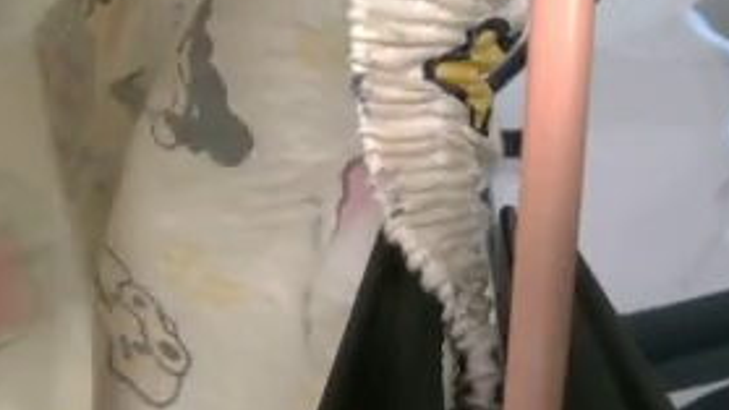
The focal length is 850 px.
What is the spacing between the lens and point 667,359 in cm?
53.9

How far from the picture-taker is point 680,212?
1376mm

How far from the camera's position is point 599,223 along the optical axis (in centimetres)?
131.3

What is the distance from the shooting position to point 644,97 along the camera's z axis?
1.426m

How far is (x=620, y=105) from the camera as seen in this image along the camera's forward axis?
4.609ft

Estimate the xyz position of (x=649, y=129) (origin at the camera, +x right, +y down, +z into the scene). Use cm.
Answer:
(48.1, -12.7, 140.9)

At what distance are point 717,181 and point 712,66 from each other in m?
0.219

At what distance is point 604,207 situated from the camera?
132.6cm

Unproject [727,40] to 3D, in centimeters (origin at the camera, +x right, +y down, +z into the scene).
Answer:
(65.3, -29.5, 150.0)

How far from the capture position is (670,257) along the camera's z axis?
4.402 ft

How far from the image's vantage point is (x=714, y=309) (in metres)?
0.513

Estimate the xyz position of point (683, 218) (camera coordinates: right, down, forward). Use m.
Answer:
(0.530, 0.022, 1.374)

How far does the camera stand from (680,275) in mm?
1335
